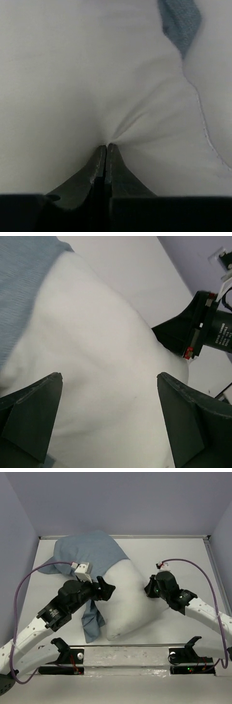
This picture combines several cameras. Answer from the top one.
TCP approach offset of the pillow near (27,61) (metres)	0.113
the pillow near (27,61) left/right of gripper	left
